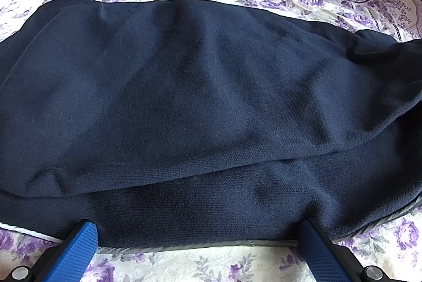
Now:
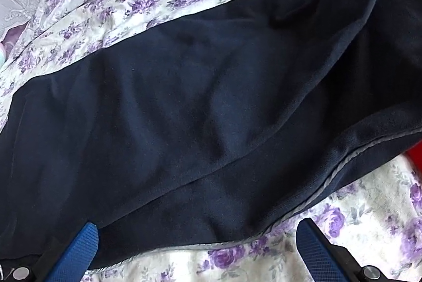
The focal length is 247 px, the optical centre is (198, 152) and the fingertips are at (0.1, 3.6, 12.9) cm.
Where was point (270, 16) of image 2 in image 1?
[349, 49]
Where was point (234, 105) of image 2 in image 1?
[332, 102]
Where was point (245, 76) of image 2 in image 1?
[338, 83]
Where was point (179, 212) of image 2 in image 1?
[275, 191]
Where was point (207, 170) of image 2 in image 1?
[312, 150]
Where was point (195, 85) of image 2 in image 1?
[290, 70]
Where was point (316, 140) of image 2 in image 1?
[397, 161]
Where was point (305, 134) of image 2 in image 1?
[387, 153]
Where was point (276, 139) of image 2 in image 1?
[366, 146]
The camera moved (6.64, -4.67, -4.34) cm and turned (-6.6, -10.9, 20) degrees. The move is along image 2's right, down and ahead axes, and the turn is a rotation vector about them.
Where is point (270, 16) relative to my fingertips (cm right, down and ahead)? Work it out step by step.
Match in image 1: (349, 49)
Lens distortion: too large to triangulate
Estimated depth ≈ 19.0 cm
Right of the camera ≈ 6.4 cm
Down from the camera ≈ -12.2 cm
From the fingertips = (right, down, depth) - fingertips = (6.4, -12.2, 19.0) - (0.1, 3.6, 12.9) = (6.3, -15.8, 6.1) cm
Is that point where the fingertips would close? no
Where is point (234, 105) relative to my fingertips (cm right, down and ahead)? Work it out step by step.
Match in image 1: (332, 102)
Lens distortion: too large to triangulate
Estimated depth ≈ 15.6 cm
Right of the camera = (x - centre x) · depth / focal length = (234 - 198) · 15.6 / 247 = 2.3 cm
Down from the camera = (y - centre y) · depth / focal length = (105 - 152) · 15.6 / 247 = -3.0 cm
From the fingertips = (right, down, depth) - fingertips = (2.3, -3.0, 15.6) - (0.1, 3.6, 12.9) = (2.2, -6.6, 2.7) cm
Is that point where the fingertips would close? no
